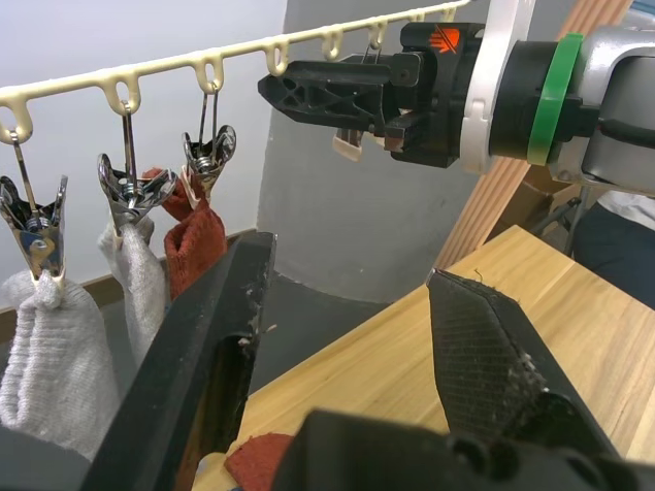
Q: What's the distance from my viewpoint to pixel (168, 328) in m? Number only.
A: 0.064
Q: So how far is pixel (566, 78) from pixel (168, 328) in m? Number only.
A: 0.160
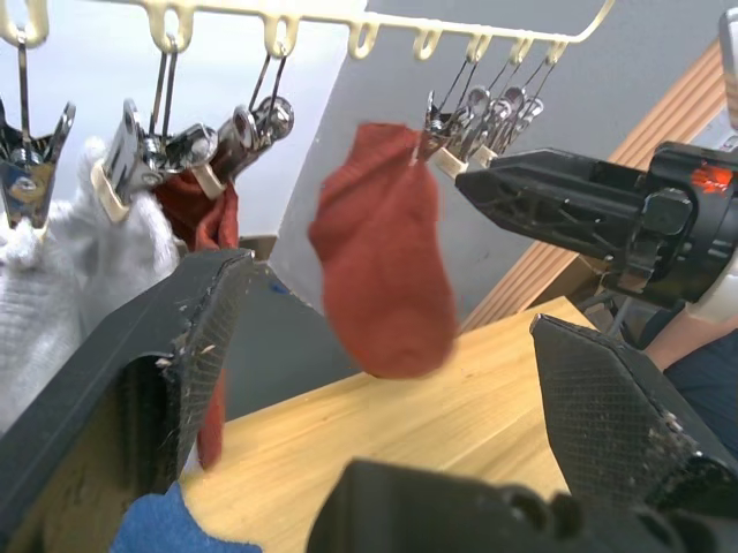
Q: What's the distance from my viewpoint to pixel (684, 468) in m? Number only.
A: 0.063
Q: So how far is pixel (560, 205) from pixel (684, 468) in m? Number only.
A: 0.125
